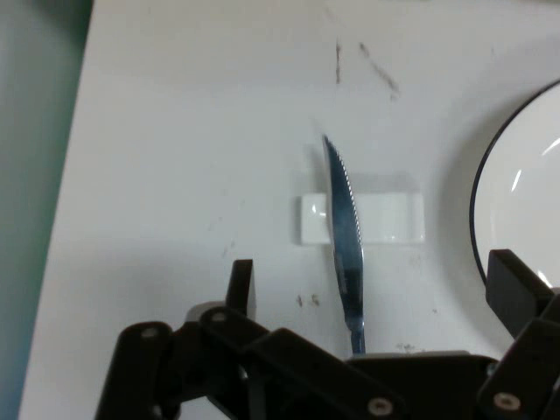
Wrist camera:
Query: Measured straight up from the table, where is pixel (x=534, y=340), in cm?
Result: Approx. 21cm.
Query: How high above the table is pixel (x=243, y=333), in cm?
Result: Approx. 20cm.
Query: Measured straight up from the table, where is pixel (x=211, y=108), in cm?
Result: Approx. 0cm.
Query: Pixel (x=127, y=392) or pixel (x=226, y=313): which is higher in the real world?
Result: Pixel (x=127, y=392).
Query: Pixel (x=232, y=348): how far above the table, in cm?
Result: Approx. 21cm.
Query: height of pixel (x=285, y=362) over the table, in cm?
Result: Approx. 22cm.
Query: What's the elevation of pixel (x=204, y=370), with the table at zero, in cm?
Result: Approx. 20cm.
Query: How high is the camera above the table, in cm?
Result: Approx. 33cm.
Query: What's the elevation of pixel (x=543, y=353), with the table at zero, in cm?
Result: Approx. 21cm.
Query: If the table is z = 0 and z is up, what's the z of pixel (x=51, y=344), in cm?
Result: Approx. 0cm.
